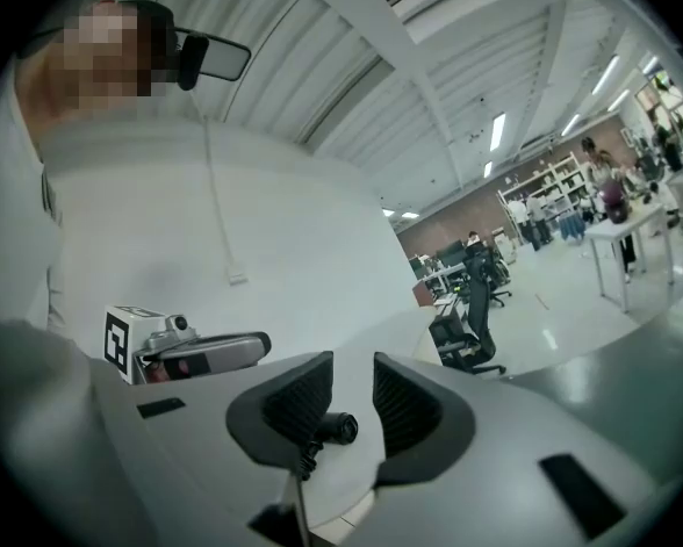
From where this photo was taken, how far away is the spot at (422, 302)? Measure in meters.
~1.982 m.
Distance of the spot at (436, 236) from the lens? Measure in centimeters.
~518.3 cm.
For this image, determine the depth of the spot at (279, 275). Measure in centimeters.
~93.6 cm.
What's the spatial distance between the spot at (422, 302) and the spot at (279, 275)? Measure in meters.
~1.710 m.
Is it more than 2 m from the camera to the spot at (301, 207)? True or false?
False.
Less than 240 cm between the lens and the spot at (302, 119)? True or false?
True.
